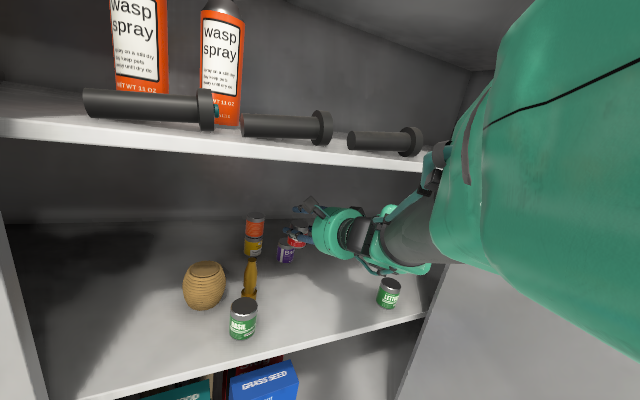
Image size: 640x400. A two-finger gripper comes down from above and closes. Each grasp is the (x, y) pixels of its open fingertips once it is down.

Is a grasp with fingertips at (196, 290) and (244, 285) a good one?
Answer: No

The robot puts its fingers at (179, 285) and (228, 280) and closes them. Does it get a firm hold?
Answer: Yes

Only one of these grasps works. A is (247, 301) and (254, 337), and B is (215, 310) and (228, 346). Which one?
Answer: A

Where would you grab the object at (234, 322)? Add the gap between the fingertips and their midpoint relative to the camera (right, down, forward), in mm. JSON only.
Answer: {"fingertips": [[223, 320], [262, 318]], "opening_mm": 69, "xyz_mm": [-142, 221, 463]}

